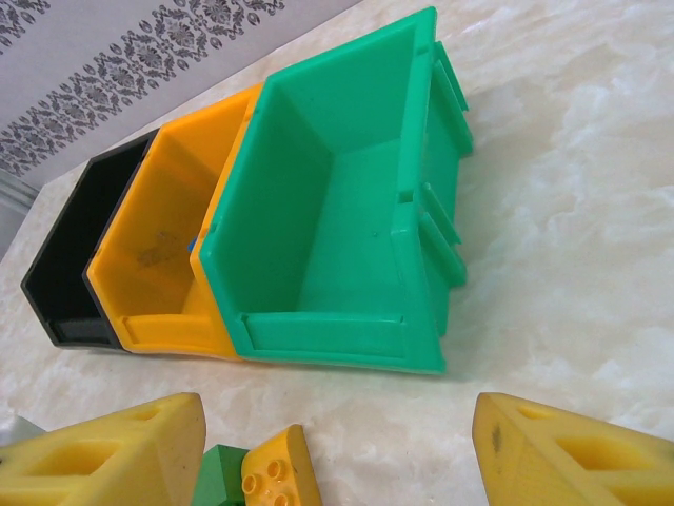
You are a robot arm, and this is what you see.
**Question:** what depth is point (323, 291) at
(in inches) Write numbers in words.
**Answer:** Ten inches

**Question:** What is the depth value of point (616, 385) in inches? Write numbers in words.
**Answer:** Six inches

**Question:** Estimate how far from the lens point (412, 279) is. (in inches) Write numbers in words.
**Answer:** Six inches

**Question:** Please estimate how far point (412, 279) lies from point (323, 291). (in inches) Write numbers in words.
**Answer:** Four inches

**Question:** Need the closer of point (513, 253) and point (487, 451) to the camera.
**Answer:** Point (487, 451)

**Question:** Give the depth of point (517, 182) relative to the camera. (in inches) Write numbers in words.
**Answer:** Nine inches

